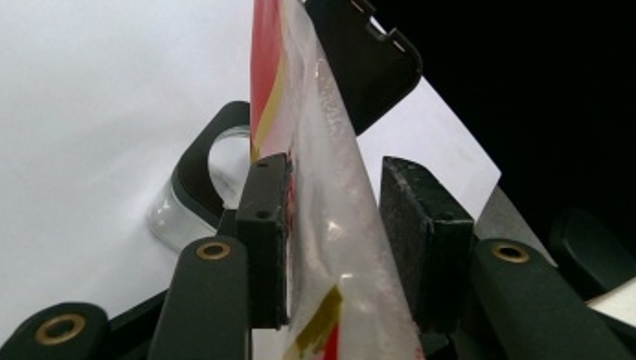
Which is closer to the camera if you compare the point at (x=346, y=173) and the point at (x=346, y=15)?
the point at (x=346, y=173)
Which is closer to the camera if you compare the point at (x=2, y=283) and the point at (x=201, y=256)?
the point at (x=201, y=256)
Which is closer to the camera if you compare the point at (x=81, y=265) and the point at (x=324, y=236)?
the point at (x=324, y=236)
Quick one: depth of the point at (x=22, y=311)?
about 20.4 cm
